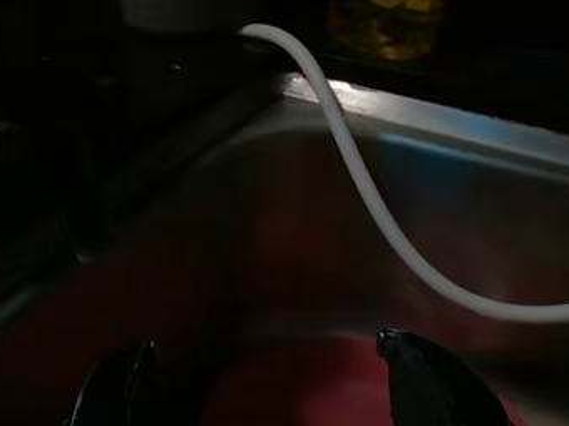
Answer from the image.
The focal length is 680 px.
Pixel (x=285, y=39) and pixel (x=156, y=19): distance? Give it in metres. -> approximately 0.091 m
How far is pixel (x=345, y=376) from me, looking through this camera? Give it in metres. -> approximately 0.482 m
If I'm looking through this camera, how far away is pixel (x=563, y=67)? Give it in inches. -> approximately 17.9 in
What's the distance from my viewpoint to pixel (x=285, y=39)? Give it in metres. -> approximately 0.463 m
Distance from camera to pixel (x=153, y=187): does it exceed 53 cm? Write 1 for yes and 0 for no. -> 0
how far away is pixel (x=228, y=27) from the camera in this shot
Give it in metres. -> approximately 0.477 m
